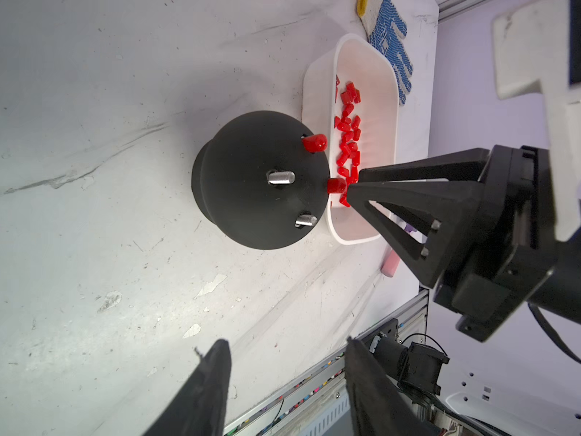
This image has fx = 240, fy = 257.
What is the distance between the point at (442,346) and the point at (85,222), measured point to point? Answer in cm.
89.2 centimetres
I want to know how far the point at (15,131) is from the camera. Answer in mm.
165 millimetres
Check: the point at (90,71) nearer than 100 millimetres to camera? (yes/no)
no
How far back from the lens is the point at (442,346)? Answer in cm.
73.1 centimetres
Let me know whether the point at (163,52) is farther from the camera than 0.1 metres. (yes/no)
yes
